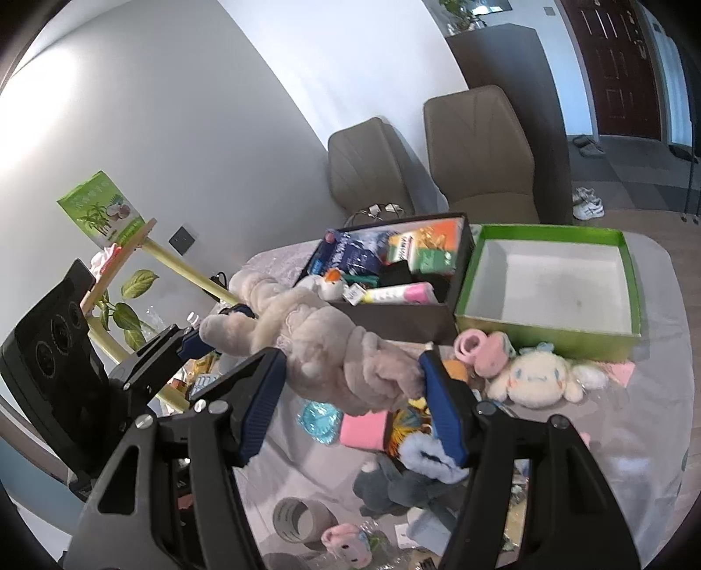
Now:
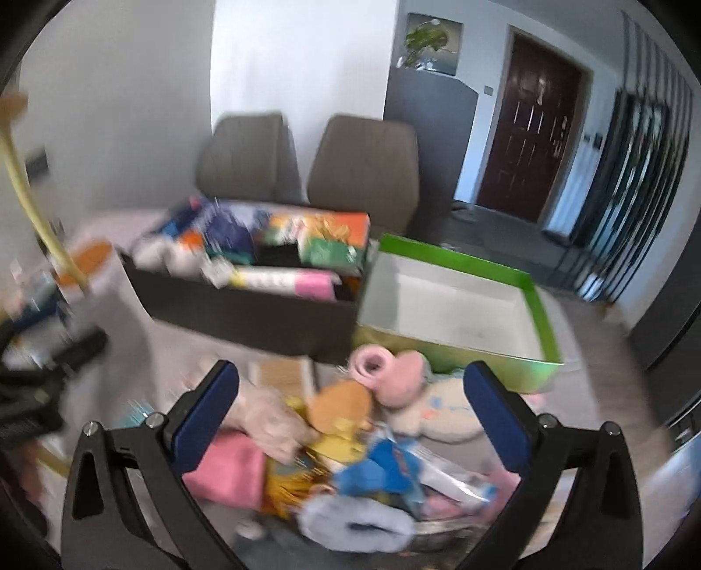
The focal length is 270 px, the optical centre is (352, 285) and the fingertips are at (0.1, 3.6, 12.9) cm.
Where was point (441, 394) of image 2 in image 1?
[523, 366]
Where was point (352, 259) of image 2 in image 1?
[448, 262]
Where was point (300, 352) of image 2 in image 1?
[427, 339]
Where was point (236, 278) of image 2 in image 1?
[365, 296]
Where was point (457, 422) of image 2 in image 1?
[532, 390]
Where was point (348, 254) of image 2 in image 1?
[445, 259]
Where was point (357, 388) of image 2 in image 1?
[457, 364]
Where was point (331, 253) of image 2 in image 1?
[433, 260]
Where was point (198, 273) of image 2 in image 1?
[340, 296]
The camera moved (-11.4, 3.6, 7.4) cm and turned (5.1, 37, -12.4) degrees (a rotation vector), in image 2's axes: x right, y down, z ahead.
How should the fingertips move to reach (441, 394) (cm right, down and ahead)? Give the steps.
Same point in image 1: (523, 366)
Lens distortion: too large to triangulate
Estimated depth: about 26.1 cm
Right of the camera: about 9.5 cm
Down from the camera: about 11.7 cm
Offset = (right, down, depth) - fingertips = (9.5, 11.7, 26.1) - (0.1, 3.6, 12.9) = (9.4, 8.1, 13.2) cm
Between the fingers? no
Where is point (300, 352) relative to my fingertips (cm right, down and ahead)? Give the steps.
Same point in image 1: (427, 339)
Lens distortion: small
Without the rotation = (427, 339) rotated by (-5.1, -37, 12.4) degrees = (229, 364)
Shift in x = 229 - 300 = -71 px
Pixels from centre = 229 - 352 = -123 px
Depth = (focal length * move right - pixels from centre * move ahead) / shift = (270 * (-11.4) - (-123) * 7.4) / (-71) = (-3078 - (-910.2)) / (-71) = -2167.8 / (-71) = 30.5 cm
Right of the camera: about -6.2 cm
Down from the camera: about 7.8 cm
Offset = (right, down, depth) - fingertips = (-6.2, 7.8, 30.5) - (0.1, 3.6, 12.9) = (-6.3, 4.2, 17.6) cm
Between the fingers? no
